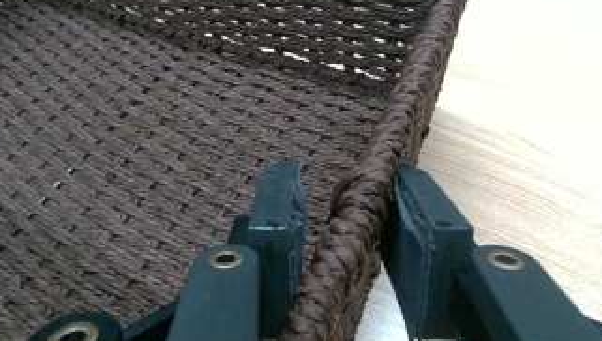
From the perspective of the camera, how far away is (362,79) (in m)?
0.244

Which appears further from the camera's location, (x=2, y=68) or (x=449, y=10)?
(x=2, y=68)

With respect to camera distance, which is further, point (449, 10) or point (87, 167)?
point (87, 167)

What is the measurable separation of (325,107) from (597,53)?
199 millimetres

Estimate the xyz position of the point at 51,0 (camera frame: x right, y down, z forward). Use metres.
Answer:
(-0.201, -0.137, 0.328)

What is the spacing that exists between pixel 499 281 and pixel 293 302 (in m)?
0.035

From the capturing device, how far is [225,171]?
223mm

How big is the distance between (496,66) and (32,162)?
302mm

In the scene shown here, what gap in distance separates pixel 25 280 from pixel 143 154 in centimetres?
8.4

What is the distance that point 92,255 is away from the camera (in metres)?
0.198

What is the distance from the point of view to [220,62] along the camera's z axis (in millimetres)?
276

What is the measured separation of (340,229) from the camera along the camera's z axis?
0.266 feet

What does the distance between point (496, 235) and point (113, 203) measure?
0.653 ft

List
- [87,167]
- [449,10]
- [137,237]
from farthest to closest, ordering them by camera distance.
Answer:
[87,167] → [137,237] → [449,10]

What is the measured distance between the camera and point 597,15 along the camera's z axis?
0.300 metres

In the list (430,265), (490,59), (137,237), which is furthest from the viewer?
(490,59)

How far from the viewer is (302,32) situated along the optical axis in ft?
0.797

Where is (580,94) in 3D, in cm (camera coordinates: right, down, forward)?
(17.9, -4.9, 25.7)

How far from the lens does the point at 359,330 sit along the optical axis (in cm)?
18.5

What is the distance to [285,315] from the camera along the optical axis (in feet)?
0.239

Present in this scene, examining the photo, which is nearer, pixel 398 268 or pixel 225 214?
pixel 398 268

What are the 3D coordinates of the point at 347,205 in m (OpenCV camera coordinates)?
(0.010, 0.007, 0.086)

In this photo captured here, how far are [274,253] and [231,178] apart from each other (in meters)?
0.150
